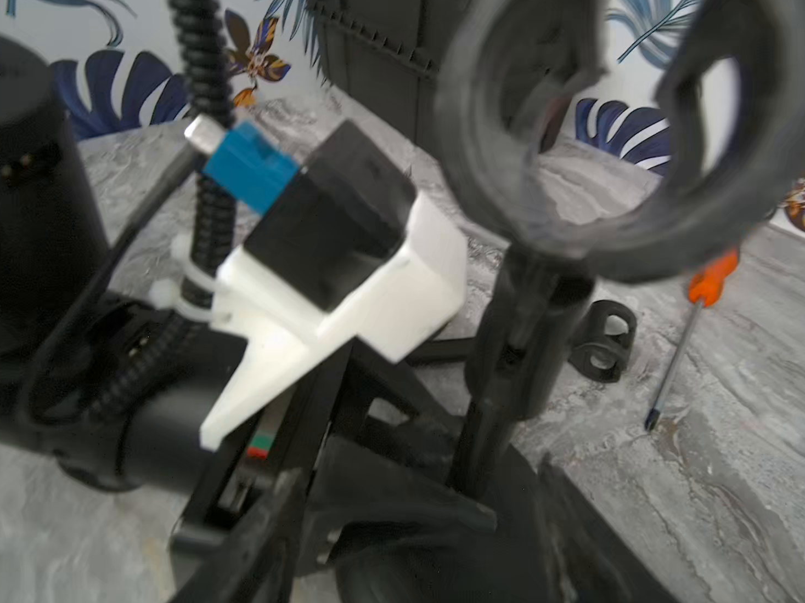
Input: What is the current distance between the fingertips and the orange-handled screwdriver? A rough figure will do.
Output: roughly 35 cm
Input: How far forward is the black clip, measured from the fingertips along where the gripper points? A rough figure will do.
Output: Close to 15 cm.
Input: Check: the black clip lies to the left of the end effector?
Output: no
